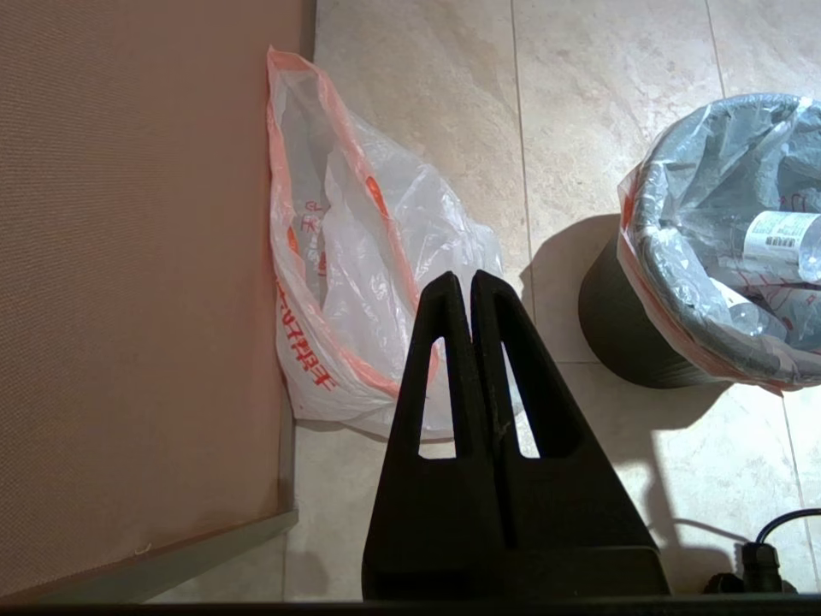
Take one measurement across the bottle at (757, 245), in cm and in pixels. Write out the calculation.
Actual size ≈ 6.9 cm
Edges: (756, 283), (758, 212)
Size in pixels = √((758 − 756)² + (283 − 212)²) = 71 px
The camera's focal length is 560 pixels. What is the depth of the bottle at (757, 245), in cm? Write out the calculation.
Distance = focal length × actual size / size in pixels = 560 × 6.9 / 71 = 54.4 cm
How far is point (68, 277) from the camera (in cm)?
23.4
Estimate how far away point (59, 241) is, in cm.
22.7
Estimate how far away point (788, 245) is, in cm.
50.2
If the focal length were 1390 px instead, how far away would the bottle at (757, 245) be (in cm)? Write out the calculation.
Distance = focal length × actual size / size in pixels = 1390 × 6.9 / 71 = 135.1 cm
